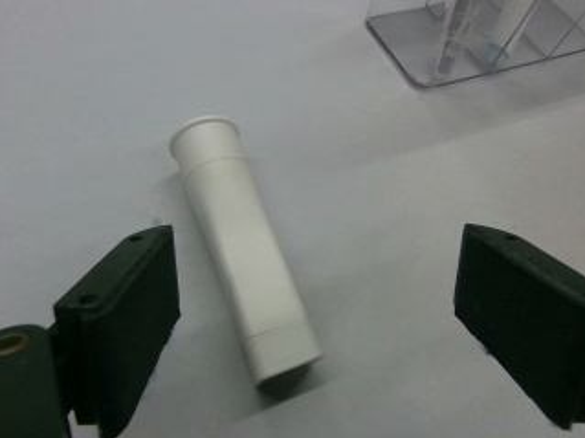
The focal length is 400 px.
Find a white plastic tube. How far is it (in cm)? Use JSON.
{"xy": [279, 343], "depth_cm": 11.0}
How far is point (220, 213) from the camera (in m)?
0.127
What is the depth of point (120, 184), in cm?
15.3
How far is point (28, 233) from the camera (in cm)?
13.9
